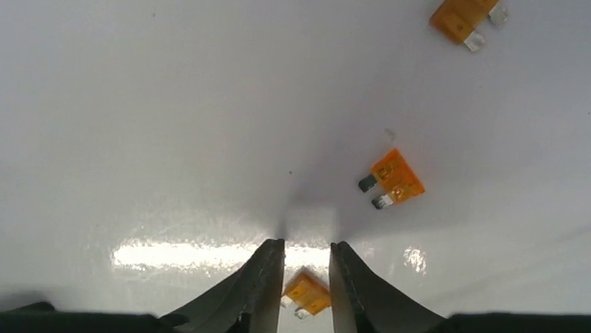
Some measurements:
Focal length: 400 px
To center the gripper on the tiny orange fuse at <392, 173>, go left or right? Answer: Right, as far as I can tell.
